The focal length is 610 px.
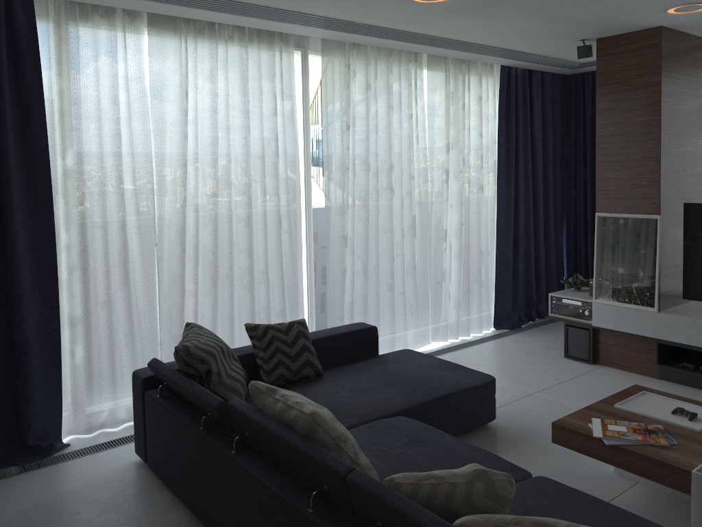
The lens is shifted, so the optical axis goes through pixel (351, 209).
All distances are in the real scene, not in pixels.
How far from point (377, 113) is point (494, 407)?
2402 mm

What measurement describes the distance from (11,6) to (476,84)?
379cm

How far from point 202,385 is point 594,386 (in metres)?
2.85

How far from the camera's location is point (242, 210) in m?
4.24

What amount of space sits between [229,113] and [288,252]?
1.10 meters

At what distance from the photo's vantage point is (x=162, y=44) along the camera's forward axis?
385 cm

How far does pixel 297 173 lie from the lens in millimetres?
4498

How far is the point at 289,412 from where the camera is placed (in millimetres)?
2262

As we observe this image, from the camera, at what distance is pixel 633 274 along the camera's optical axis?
4516mm

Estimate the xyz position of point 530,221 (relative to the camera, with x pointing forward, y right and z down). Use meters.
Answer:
(6.11, 1.81, 0.13)

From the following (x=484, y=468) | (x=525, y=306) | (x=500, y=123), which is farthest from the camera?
(x=525, y=306)

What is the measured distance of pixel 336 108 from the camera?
4.69 metres

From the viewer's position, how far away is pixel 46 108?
346 cm

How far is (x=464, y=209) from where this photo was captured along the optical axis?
5.61 m

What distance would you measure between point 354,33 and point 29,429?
10.5 feet

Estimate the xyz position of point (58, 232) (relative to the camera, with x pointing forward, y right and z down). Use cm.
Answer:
(350, -169, 13)

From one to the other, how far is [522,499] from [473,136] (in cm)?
383

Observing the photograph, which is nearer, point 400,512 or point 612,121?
point 400,512

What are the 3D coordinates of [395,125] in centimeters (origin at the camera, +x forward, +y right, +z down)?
(506, 37, -70)

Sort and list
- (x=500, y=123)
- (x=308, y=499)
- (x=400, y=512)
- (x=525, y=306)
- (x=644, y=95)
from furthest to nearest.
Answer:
(x=525, y=306) → (x=500, y=123) → (x=644, y=95) → (x=308, y=499) → (x=400, y=512)

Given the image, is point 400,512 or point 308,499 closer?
point 400,512

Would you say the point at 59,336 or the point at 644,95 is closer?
the point at 59,336

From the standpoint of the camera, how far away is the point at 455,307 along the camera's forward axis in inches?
218
